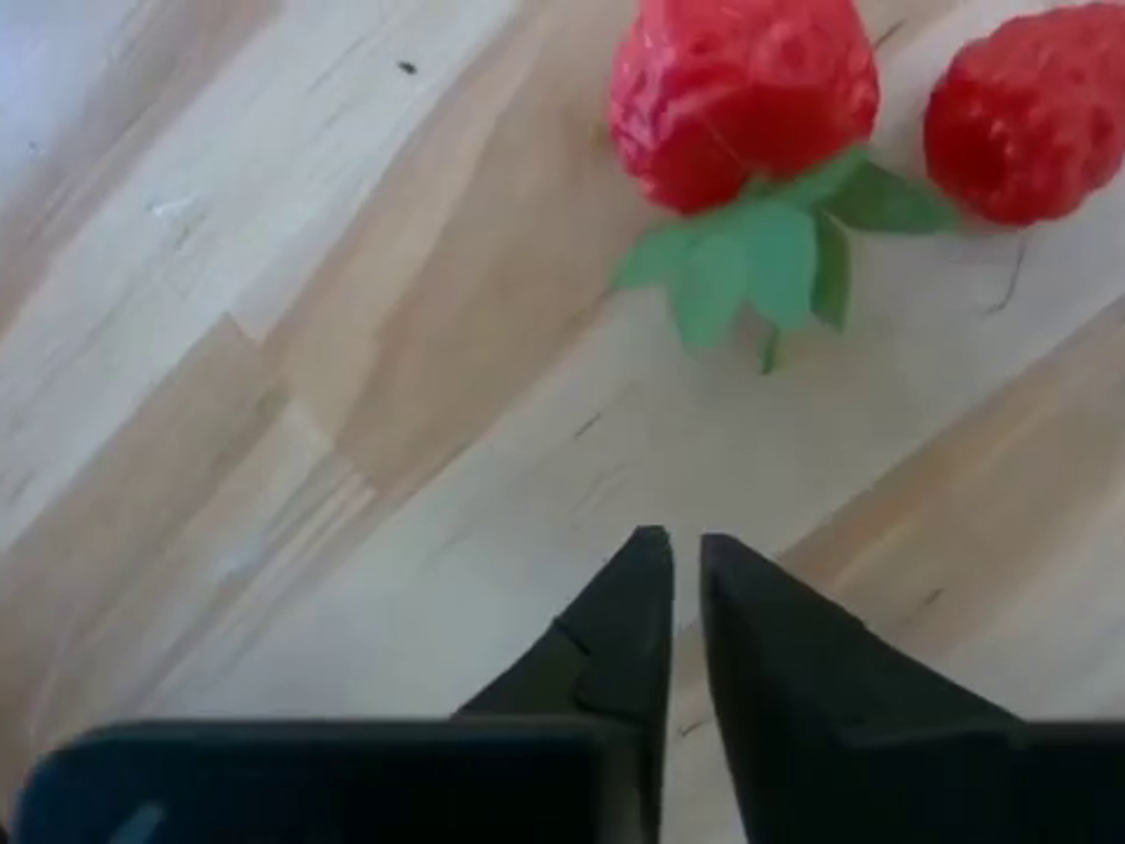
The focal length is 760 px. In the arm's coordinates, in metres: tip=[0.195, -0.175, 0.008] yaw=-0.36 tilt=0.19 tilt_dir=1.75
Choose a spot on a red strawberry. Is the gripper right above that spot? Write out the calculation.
Red strawberry: at (1046, 94)
Spot straight below the gripper: (684, 542)
Error right in the image ≈ 0.039 m
Error up in the image ≈ 0.060 m
Image right, in the arm's axes = (cos(yaw), sin(yaw)) = (cos(-0.36), sin(-0.36)) = (0.936, -0.352)
Image up, in the arm's axes = (-sin(yaw), cos(yaw)) = (0.352, 0.936)
Move = error right × image right + error up × image up = 0.039 × (0.936, -0.352) + 0.060 × (0.352, 0.936) = (0.058, 0.042) m
Goal = tip + move = (0.195, -0.175) + (0.058, 0.042) = (0.253, -0.133) m
Length of the move = √(0.058² + 0.042²) = 0.072 m
Lined up (within 0.02 m)? 0.072 ≥ 0.02, so no
